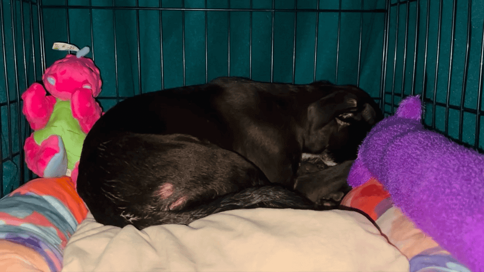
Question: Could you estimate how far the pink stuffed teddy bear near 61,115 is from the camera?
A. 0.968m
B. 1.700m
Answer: A. 0.968m

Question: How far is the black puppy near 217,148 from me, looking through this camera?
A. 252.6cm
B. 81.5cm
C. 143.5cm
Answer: B. 81.5cm

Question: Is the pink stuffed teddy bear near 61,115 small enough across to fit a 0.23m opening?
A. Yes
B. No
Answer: A. Yes

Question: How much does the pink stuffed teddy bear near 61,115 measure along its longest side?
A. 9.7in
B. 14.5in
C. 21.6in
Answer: A. 9.7in

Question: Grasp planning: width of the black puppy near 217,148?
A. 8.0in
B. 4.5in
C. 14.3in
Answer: A. 8.0in

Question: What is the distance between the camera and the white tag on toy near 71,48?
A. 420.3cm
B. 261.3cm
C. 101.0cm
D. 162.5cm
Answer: C. 101.0cm

